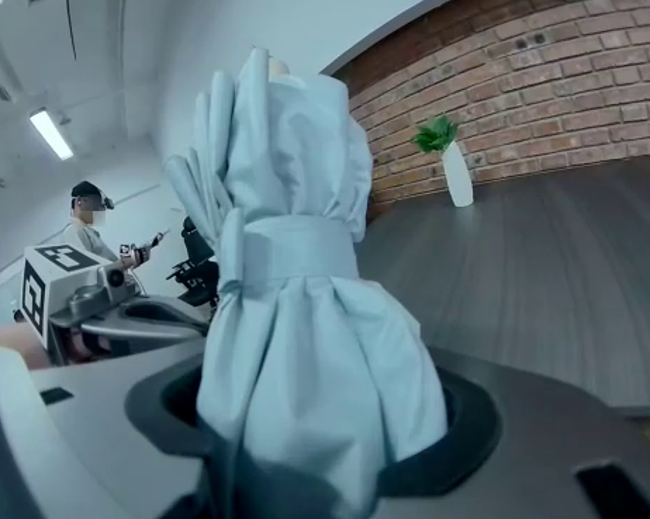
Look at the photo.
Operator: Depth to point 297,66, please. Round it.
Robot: around 0.75 metres
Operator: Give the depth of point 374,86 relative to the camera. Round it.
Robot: around 0.75 metres
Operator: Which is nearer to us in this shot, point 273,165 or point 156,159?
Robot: point 273,165
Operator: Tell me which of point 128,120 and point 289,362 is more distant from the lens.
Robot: point 128,120
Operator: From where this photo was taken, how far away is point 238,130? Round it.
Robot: around 0.09 metres
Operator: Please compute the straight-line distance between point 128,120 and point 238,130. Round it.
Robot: around 4.14 metres
